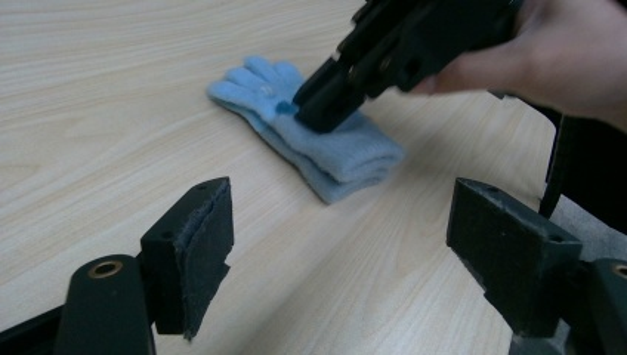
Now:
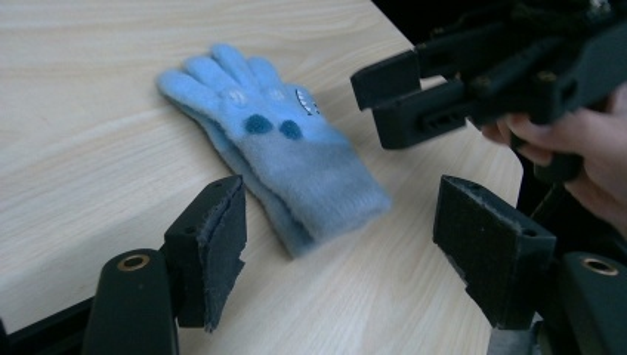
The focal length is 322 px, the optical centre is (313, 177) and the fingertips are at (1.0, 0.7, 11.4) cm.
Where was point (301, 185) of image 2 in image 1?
[322, 143]
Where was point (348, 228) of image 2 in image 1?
[368, 174]
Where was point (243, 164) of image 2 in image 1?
[277, 138]
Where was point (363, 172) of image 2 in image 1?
[373, 130]
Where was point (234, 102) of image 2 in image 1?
[265, 94]
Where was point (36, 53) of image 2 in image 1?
[125, 84]
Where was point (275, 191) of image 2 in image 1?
[303, 152]
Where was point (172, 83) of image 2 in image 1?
[218, 88]
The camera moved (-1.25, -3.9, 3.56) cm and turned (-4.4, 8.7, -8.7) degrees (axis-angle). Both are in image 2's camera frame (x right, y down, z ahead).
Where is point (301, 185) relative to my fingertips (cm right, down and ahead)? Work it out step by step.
Match in image 1: (322, 143)
Lens distortion: small
Without the rotation = (322, 143) rotated by (4.4, -8.7, 8.7) degrees = (280, 116)
Disparity in y = 116 - 185 = -69 px
Pixels from centre = 116 - 177 = -61 px
Depth = (focal length * move down - pixels from centre * move ahead) / disparity = (322 * (-3.9) - (-61) * 3.56) / (-69) = (-1255.8 - (-217.16)) / (-69) = -1038.64 / (-69) = 15.1 cm
Right of the camera = (x - centre x) * depth / focal length = (301 - 313) * 15.1 / 322 = -0.6 cm
Down from the camera = (y - centre y) * depth / focal length = (185 - 177) * 15.1 / 322 = 0.4 cm
Offset = (right, down, depth) - fingertips = (-0.6, 0.4, 15.1) - (1.0, 0.7, 11.4) = (-1.6, -0.3, 3.7) cm
Between the fingers? no
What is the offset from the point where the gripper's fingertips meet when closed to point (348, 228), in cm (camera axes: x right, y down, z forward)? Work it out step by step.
Match in image 1: (368, 174)
Lens distortion: small
Without the rotation = (368, 174) rotated by (4.4, -8.7, 8.7) degrees = (321, 154)
Disparity in y = 154 - 228 = -74 px
Pixels from centre = 154 - 177 = -23 px
Depth = (focal length * move down - pixels from centre * move ahead) / disparity = (322 * (-3.9) - (-23) * 3.56) / (-74) = (-1255.8 - (-81.88)) / (-74) = -1173.92 / (-74) = 15.9 cm
Right of the camera = (x - centre x) * depth / focal length = (348 - 313) * 15.9 / 322 = 1.7 cm
Down from the camera = (y - centre y) * depth / focal length = (228 - 177) * 15.9 / 322 = 2.5 cm
Offset = (right, down, depth) - fingertips = (1.7, 2.5, 15.9) - (1.0, 0.7, 11.4) = (0.7, 1.8, 4.5) cm
Between the fingers? no
